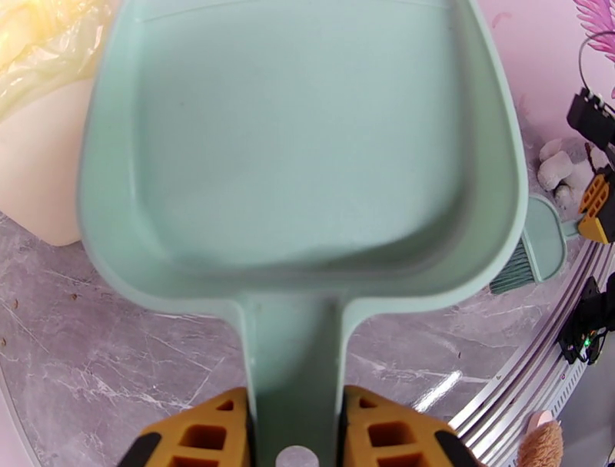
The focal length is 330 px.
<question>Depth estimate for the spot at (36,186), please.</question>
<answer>21.1 centimetres</answer>
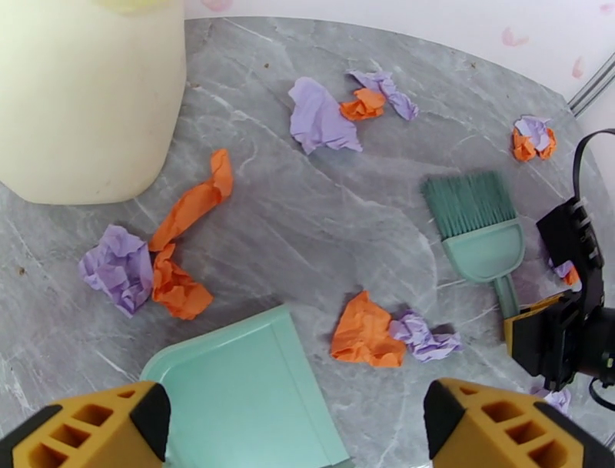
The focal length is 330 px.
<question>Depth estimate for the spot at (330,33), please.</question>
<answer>36.3 centimetres</answer>
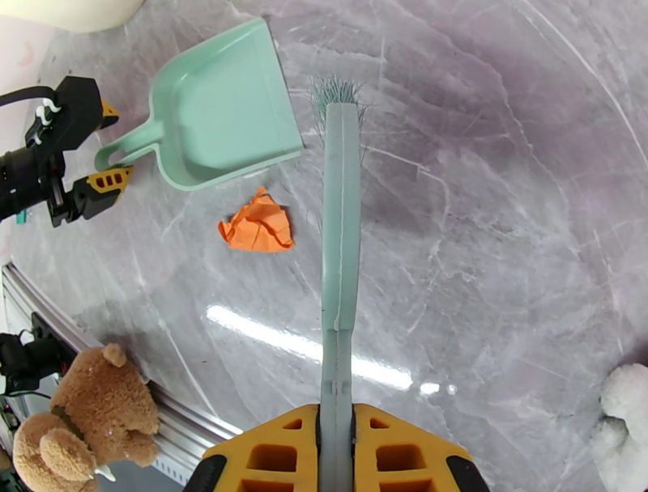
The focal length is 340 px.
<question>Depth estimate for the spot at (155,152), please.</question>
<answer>28.9 centimetres</answer>
